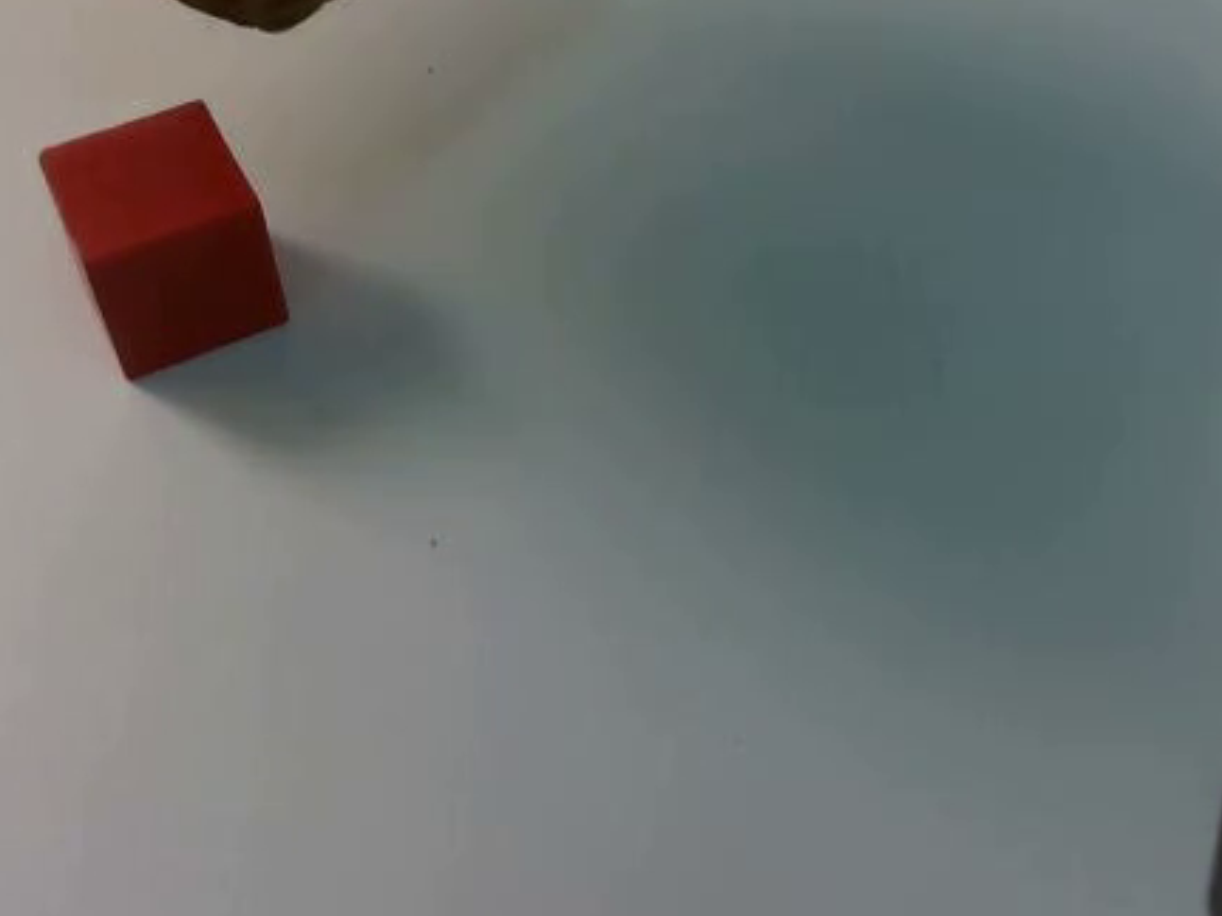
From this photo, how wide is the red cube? 48 millimeters
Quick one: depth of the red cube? 467 millimeters
